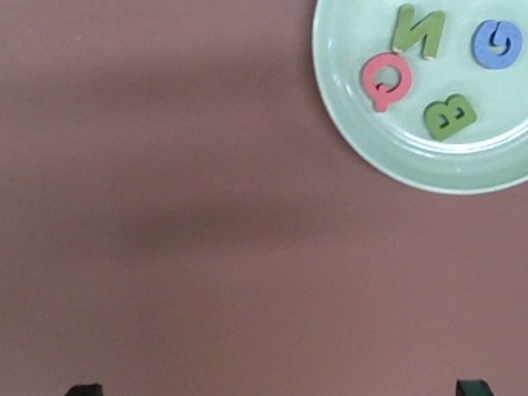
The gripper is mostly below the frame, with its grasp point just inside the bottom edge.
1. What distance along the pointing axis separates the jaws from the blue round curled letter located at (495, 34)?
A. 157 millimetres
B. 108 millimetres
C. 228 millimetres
C.
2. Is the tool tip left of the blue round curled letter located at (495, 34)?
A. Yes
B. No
A.
